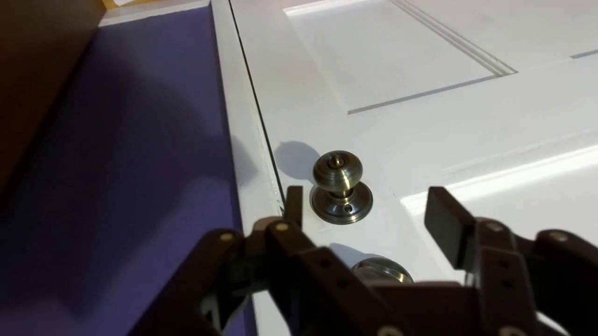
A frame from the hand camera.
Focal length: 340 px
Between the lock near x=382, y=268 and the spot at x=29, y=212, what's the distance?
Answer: approx. 45.2 cm
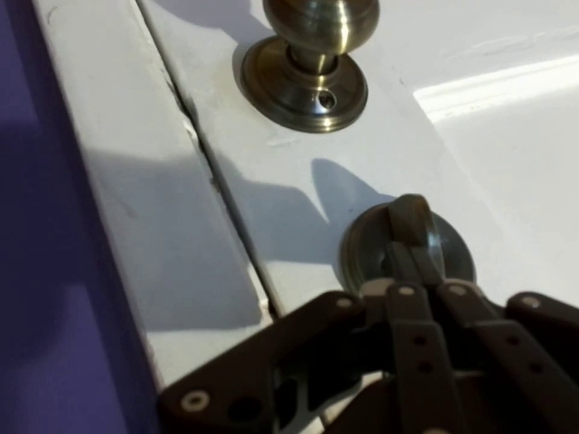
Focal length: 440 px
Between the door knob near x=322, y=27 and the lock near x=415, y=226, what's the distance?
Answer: approx. 9.3 cm
